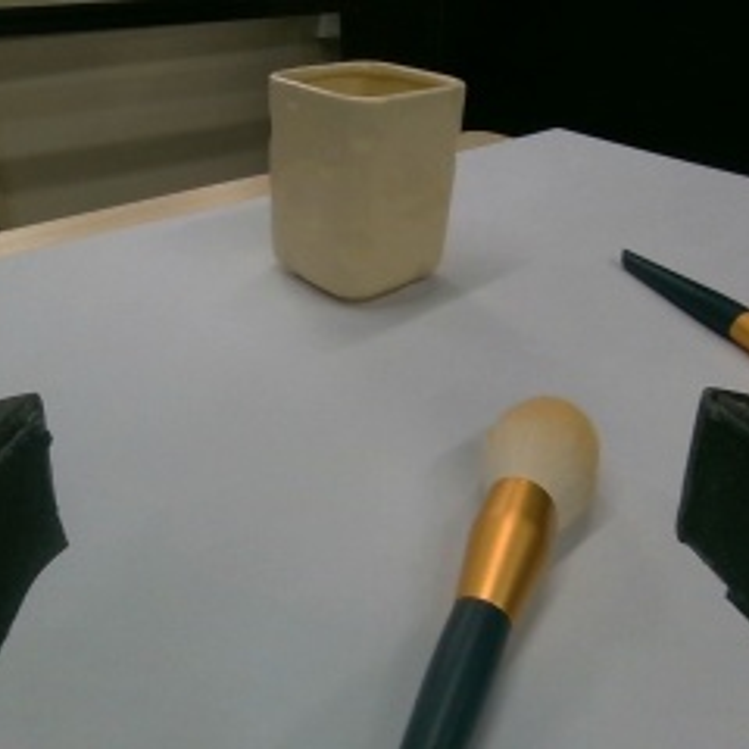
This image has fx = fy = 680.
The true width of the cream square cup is 94 millimeters.
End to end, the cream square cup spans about 136 millimeters.
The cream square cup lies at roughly 309 millimeters from the camera.
